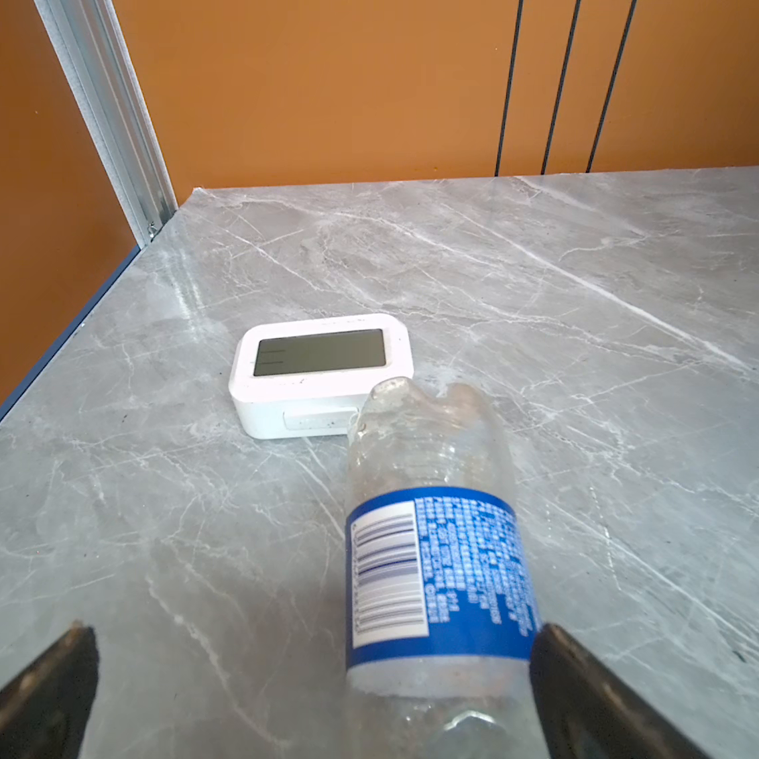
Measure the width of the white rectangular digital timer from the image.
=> About 5.8 cm
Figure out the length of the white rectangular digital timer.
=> About 8.8 cm
